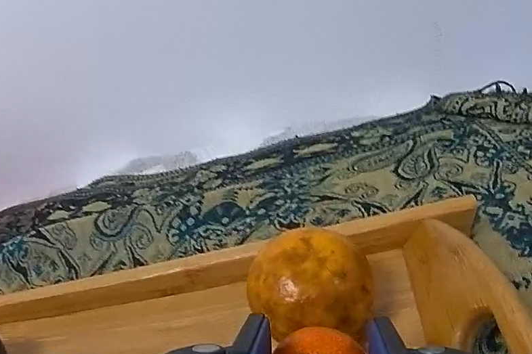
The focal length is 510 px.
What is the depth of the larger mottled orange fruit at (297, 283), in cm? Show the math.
Actual span ≈ 5.1 cm
Opposite edges: (246, 285), (372, 281)
Span in pixels = √((372 − 246)² + (285 − 281)²) = 126 px
Depth = focal length × actual span ÷ span in pixels = 510 × 5.1 ÷ 126 = 20.6 cm
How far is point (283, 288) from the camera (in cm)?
19.4
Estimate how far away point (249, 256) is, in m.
0.26
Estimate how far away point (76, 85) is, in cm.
51.6
